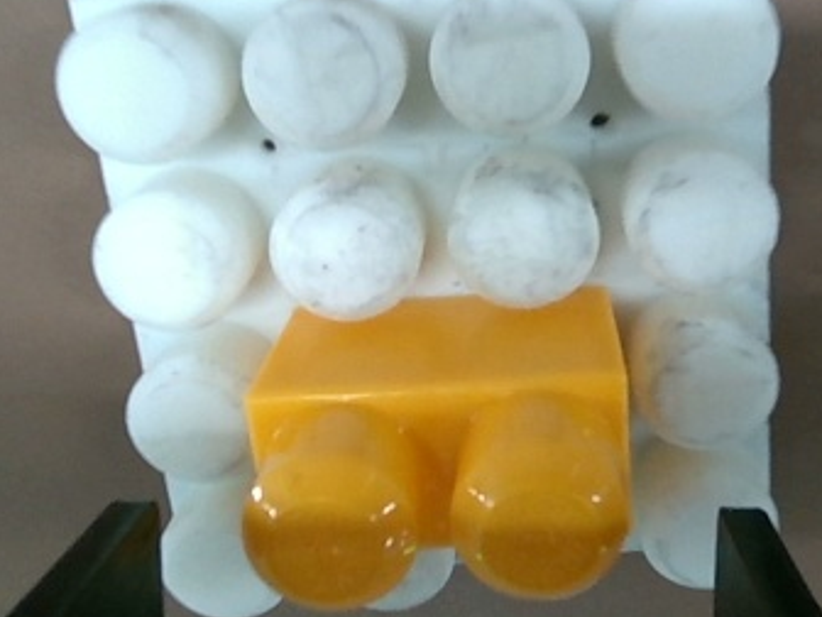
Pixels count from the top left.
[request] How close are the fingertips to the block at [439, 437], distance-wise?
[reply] 21 mm
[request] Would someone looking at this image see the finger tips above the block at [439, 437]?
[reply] no
